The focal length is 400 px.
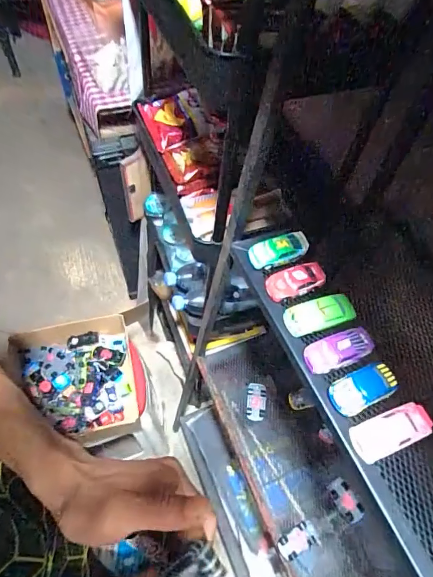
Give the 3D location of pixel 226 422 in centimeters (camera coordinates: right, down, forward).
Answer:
(1.9, 26.7, 79.8)

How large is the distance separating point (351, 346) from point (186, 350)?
29.96 inches

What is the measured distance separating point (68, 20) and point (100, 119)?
408 mm

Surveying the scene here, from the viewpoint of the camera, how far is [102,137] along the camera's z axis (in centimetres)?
99.3

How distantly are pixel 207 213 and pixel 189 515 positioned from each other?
1.673 feet

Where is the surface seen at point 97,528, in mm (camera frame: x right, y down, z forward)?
(-68, 137, 228)

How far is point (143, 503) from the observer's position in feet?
0.765

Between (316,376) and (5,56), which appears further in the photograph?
(5,56)

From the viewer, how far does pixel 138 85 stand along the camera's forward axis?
82.7cm

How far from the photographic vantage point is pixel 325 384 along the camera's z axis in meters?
0.439

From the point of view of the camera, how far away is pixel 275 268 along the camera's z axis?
1.699 ft

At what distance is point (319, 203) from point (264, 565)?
3.206ft

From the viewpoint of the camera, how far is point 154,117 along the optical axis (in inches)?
30.52

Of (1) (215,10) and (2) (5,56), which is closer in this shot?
(1) (215,10)

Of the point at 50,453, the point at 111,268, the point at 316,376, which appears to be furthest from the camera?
the point at 111,268

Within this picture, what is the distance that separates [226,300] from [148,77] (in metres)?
0.501

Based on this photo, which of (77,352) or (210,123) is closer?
(210,123)

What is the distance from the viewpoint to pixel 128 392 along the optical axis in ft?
3.183

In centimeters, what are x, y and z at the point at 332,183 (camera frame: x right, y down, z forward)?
(18.1, -16.4, 62.7)

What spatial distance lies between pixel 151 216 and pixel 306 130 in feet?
1.892

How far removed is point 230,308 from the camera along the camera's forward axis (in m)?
0.970

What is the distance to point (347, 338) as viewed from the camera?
17.51 inches

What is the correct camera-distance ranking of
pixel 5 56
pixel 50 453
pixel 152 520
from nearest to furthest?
1. pixel 152 520
2. pixel 50 453
3. pixel 5 56
